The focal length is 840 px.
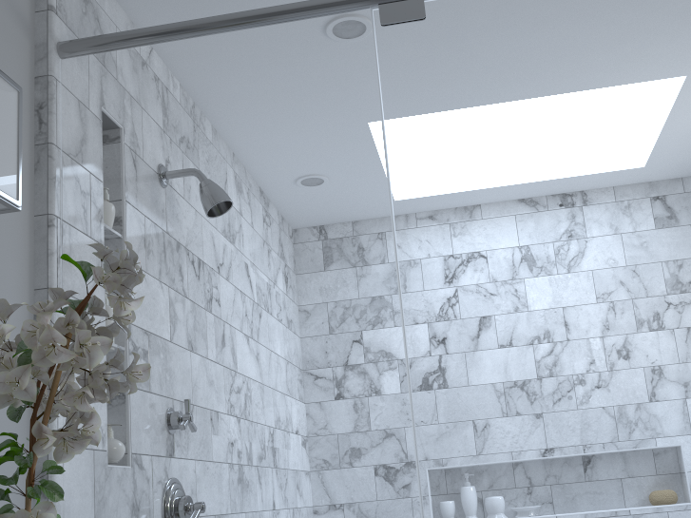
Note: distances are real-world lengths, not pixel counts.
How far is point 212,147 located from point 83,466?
2.80 meters

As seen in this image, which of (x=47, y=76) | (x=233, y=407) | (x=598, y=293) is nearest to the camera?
(x=47, y=76)

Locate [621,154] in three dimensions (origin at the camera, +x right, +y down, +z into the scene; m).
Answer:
(2.15, -0.81, 6.56)

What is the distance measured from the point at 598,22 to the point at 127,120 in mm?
3367

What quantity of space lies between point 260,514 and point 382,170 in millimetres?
2841

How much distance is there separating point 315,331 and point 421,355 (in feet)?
2.97

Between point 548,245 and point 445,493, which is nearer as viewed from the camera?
point 445,493

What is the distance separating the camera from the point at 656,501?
17.1ft

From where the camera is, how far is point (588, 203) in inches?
260

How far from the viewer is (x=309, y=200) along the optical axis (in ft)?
22.7

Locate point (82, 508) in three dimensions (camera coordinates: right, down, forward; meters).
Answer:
(-1.38, 1.31, 4.41)

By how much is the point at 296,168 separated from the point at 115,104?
145 centimetres

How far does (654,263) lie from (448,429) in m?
1.98

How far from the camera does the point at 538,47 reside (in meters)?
6.03

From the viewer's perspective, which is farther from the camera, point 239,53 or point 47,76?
point 239,53

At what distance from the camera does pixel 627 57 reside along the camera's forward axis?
19.5ft

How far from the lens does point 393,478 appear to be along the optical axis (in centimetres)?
578

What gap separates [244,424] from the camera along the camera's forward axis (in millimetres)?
5435

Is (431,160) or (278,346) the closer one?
(278,346)

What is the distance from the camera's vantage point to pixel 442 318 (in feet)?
20.9

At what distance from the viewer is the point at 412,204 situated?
688 centimetres

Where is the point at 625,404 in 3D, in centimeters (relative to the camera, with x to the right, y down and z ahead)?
(190, 99, 563)

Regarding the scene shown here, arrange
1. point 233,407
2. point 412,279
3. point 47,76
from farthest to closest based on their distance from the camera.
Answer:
point 412,279, point 233,407, point 47,76
